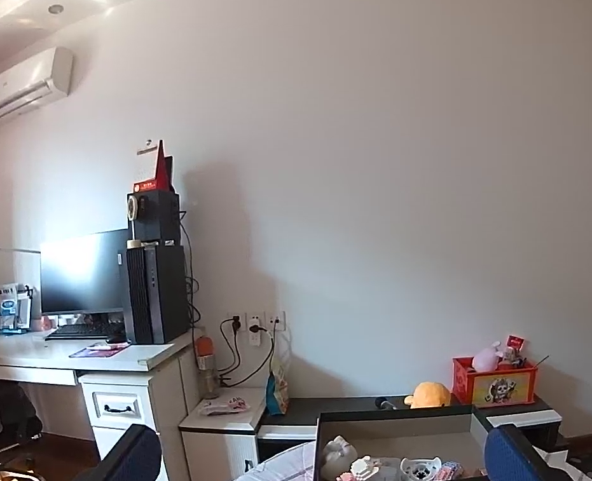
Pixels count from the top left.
Q1. camera to point x=212, y=461 distance pls
A rough figure will do.
A1. 4 feet

Q2. What's the as-the-crow-flies distance from point x=68, y=75 to point x=175, y=438? A rough figure will do.
A2. 7 feet

Q3. So how far away from us is point x=68, y=75 in this picture? A rough figure will do.
A3. 6 feet

Q4. Would you say point x=46, y=419 lies more than 11 feet from where the camera is?
A4. Nope

Q5. Estimate how far from the lens point x=300, y=342 is. A rough figure will do.
A5. 5 feet

Q6. does point x=226, y=355 sit closer to the lens than point x=175, y=438 does
A6. Nope

